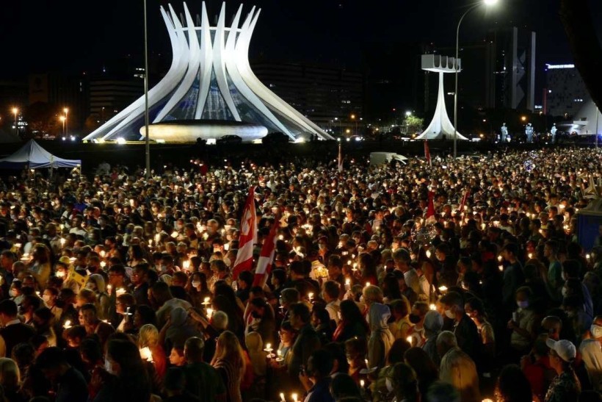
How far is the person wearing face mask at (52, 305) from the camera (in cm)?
752.7
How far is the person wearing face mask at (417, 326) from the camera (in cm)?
669.9
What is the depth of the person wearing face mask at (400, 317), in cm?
676.6
